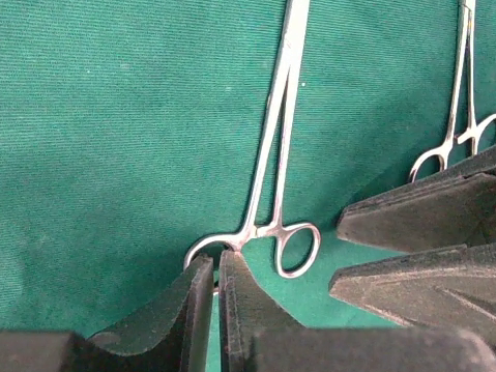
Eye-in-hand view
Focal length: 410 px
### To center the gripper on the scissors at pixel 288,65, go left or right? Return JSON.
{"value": "right"}

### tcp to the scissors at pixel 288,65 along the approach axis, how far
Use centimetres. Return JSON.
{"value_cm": 3.8}

